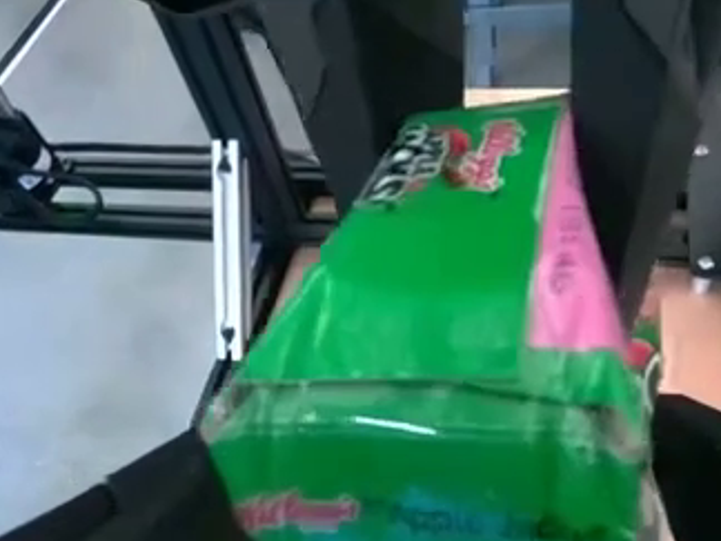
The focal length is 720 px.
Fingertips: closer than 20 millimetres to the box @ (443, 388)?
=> No
